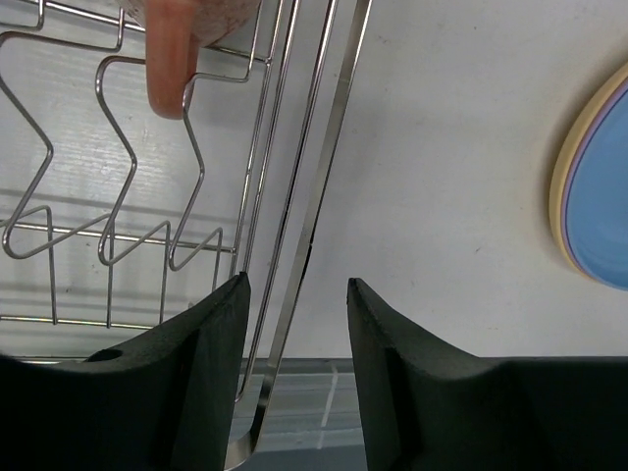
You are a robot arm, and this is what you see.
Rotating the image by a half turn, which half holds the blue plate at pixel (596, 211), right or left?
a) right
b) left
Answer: b
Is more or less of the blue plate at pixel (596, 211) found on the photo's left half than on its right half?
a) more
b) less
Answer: b
